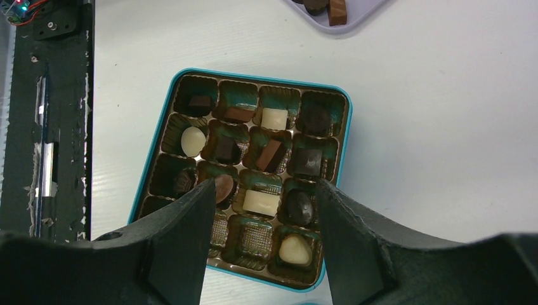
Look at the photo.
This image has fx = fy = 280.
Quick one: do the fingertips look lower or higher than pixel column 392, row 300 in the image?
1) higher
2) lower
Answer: 1
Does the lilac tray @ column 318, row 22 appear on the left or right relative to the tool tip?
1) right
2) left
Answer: 1
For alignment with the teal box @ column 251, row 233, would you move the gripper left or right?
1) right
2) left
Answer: 2
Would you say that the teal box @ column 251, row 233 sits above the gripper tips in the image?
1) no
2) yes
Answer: 1
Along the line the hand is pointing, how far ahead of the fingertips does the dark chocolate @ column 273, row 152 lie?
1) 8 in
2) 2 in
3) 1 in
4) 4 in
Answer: 4
